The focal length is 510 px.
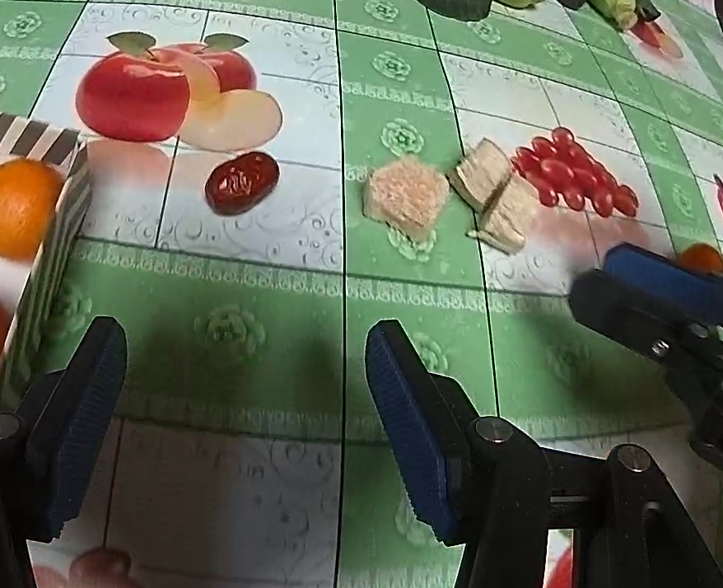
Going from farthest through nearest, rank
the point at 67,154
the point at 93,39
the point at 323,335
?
the point at 93,39, the point at 323,335, the point at 67,154

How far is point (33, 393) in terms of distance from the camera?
8.0 cm

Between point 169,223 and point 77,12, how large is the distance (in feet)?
0.467

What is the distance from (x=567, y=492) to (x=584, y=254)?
169 mm

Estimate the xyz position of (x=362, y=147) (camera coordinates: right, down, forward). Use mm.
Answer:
(2, -62, 211)

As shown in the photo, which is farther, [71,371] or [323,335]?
[323,335]

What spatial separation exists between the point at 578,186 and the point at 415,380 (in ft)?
0.616

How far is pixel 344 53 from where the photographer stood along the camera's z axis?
9.24 inches

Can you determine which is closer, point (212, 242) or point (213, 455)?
point (213, 455)

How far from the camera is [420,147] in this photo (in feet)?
0.726

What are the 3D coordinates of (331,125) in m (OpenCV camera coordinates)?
(-0.012, -0.072, 0.212)

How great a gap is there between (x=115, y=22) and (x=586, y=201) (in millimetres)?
256

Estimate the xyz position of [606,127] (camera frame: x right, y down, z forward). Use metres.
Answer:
(0.156, -0.093, 0.276)

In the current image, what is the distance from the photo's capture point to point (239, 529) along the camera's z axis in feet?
0.451

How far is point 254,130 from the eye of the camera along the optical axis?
0.199 metres

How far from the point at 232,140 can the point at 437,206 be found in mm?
86

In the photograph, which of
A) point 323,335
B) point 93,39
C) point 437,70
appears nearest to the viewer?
point 323,335

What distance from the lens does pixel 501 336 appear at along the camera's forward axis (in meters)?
0.194

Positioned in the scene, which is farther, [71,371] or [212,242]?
[212,242]

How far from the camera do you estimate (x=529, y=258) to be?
21.4 cm

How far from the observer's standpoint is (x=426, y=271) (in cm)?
19.6

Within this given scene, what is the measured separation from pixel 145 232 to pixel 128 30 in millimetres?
118

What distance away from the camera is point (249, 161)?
0.574 feet
